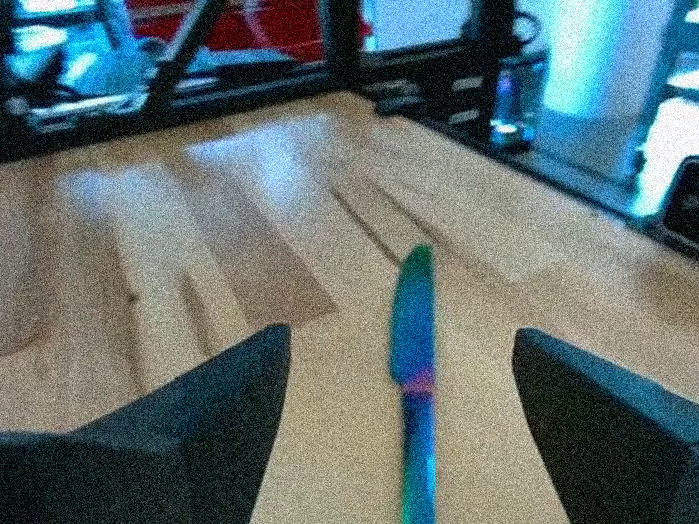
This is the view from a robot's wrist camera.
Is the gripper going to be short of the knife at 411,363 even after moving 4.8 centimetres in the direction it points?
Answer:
Yes
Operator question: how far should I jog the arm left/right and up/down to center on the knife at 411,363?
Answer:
Right: 1.3 centimetres, down: 6.2 centimetres
